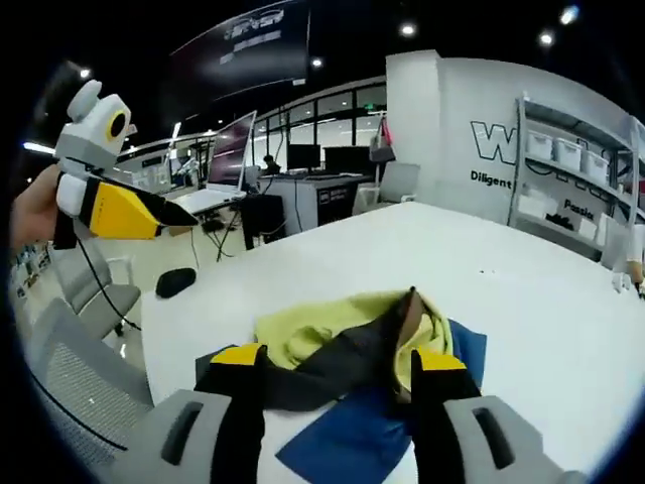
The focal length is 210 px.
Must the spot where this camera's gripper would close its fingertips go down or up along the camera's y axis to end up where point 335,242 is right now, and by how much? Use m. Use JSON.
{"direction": "up", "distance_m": 0.080}

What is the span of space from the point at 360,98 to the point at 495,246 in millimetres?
3691

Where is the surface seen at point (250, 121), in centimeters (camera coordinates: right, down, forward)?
(-23.4, -36.3, 47.7)

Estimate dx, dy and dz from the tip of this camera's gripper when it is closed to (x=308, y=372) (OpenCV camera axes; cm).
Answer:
(-3.7, 6.6, 6.1)

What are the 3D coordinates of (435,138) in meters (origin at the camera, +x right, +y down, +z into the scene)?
(1.157, -1.294, 1.979)

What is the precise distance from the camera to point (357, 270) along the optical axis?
1.379 ft

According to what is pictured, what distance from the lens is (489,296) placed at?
31.6 cm

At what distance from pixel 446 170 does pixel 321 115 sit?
286.3 centimetres

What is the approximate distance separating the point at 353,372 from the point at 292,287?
0.704 feet

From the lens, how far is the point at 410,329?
195mm

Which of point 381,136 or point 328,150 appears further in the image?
point 328,150

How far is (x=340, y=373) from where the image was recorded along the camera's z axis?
0.178 metres

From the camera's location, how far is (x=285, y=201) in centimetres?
242.0

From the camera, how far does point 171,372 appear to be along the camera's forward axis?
0.177m

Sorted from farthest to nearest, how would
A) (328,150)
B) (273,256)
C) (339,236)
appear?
(328,150), (339,236), (273,256)

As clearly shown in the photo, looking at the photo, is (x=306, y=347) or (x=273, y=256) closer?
(x=306, y=347)

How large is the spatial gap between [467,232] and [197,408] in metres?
0.798

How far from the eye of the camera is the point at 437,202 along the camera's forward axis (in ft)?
3.428

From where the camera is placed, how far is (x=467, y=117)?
1.783 m

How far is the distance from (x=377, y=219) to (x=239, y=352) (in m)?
0.705

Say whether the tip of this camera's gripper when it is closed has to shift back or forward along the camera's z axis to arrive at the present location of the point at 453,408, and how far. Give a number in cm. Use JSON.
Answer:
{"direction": "back", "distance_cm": 8.0}

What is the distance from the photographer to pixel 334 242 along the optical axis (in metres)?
0.552

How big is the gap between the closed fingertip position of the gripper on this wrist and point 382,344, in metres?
0.096

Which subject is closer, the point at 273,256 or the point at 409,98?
the point at 273,256

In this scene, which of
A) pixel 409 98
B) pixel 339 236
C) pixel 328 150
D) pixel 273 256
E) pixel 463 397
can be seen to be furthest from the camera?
pixel 328 150

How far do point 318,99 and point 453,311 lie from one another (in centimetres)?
468.2

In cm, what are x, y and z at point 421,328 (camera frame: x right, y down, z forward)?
(9.2, 8.0, 20.1)
